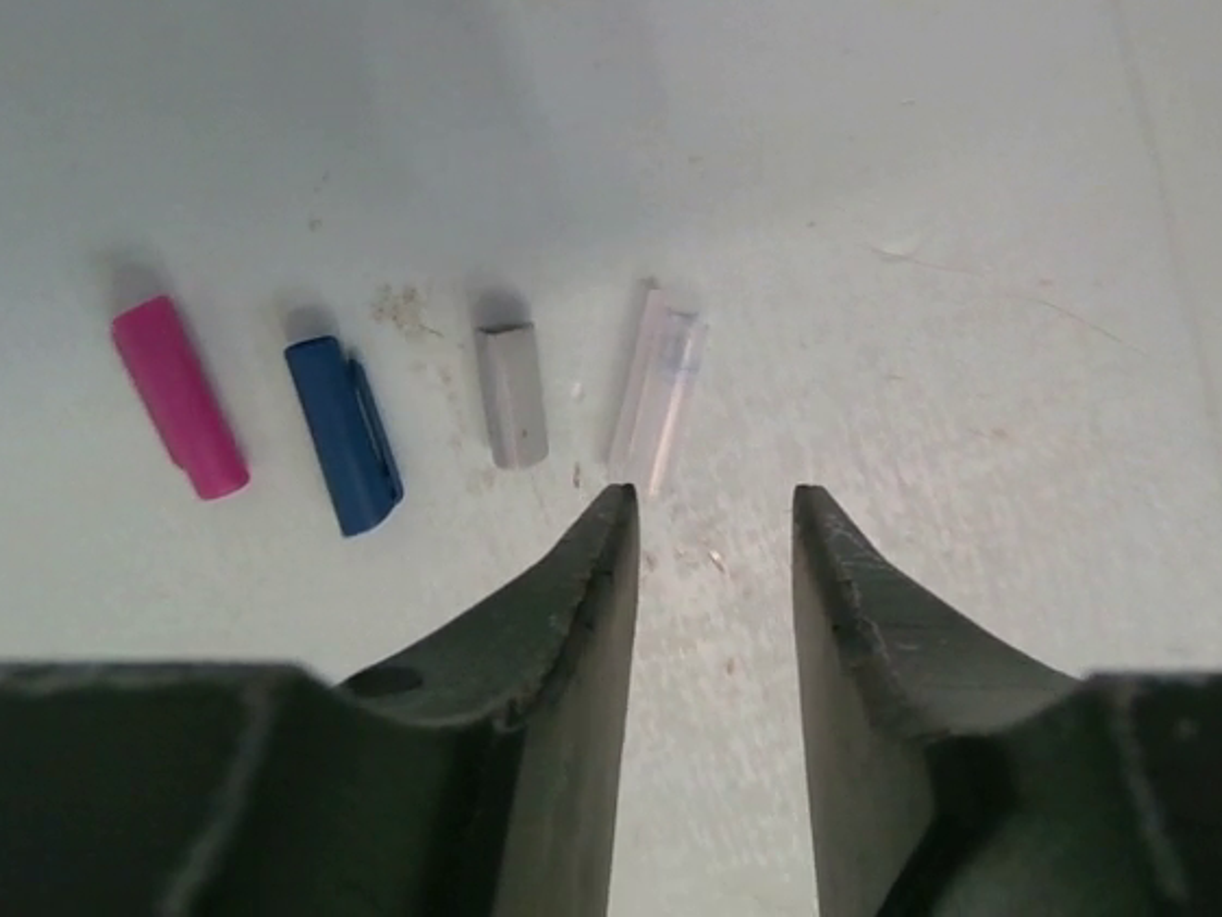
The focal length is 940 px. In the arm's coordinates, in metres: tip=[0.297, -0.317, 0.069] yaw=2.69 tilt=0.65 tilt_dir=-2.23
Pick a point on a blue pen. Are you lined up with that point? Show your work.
Blue pen: at (327, 373)
Spot straight below the gripper: (674, 404)
Gap right in the picture ≈ -0.071 m
Gap up in the picture ≈ 0.012 m
Picture right, in the arm's axes = (cos(yaw), sin(yaw)) = (cos(2.69), sin(2.69)) = (-0.900, 0.436)
Picture up, in the arm's axes = (-sin(yaw), cos(yaw)) = (-0.436, -0.900)
Move = gap right · picture right + gap up · picture up = -0.071 · (-0.900, 0.436) + 0.012 · (-0.436, -0.900) = (0.059, -0.042) m
New position = tip + move = (0.297, -0.317) + (0.059, -0.042) = (0.356, -0.359) m
Distance to move = √(0.059² + (-0.042)²) = 0.072 m
Lined up (within 0.02 m)? 0.072 ≥ 0.02, so no
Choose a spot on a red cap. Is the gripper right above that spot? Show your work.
Red cap: at (149, 329)
Spot straight below the gripper: (674, 404)
Gap right in the picture ≈ -0.103 m
Gap up in the picture ≈ 0.022 m
Picture right, in the arm's axes = (cos(yaw), sin(yaw)) = (cos(2.69), sin(2.69)) = (-0.900, 0.436)
Picture up, in the arm's axes = (-sin(yaw), cos(yaw)) = (-0.436, -0.900)
Move = gap right · picture right + gap up · picture up = -0.103 · (-0.900, 0.436) + 0.022 · (-0.436, -0.900) = (0.083, -0.065) m
New position = tip + move = (0.297, -0.317) + (0.083, -0.065) = (0.380, -0.382) m
Distance to move = √(0.083² + (-0.065)²) = 0.105 m
Lined up (within 0.02 m)? 0.105 ≥ 0.02, so no
